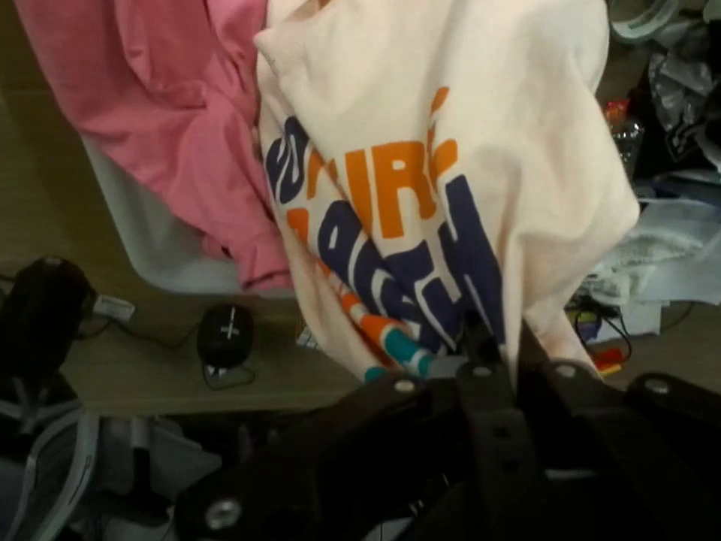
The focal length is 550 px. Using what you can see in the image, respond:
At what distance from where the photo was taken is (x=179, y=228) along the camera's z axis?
0.475m

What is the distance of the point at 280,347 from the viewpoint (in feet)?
3.593

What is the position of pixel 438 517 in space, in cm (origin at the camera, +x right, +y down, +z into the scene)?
(1.2, 3.9, 8.6)

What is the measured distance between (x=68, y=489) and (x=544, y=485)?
71.52 inches

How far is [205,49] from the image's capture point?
35.7 centimetres

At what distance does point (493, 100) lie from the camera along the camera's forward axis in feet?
0.509

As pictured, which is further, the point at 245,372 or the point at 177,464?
the point at 177,464

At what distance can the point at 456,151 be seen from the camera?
0.502 feet

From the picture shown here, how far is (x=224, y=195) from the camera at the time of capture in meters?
0.337

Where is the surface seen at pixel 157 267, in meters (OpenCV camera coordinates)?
(-0.163, -0.002, 0.455)

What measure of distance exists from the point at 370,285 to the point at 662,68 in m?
0.679

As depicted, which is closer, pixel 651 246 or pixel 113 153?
pixel 113 153

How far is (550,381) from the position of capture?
0.125 m

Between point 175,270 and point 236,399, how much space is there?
2.698 feet

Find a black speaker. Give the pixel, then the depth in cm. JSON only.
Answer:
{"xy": [225, 336], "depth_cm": 94.4}

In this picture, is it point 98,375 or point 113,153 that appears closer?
point 113,153

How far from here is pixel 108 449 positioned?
169.7 centimetres

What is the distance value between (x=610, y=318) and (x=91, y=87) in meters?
0.980
